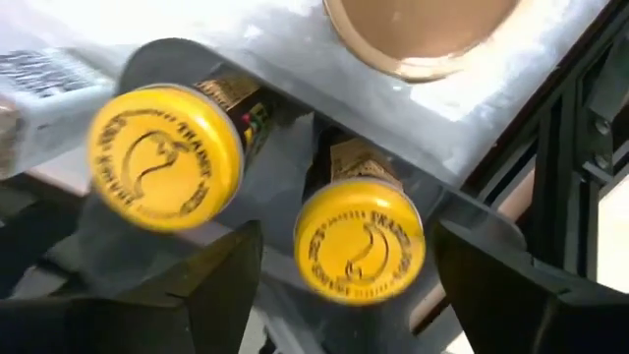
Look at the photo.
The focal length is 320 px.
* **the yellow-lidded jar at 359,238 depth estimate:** 4 in
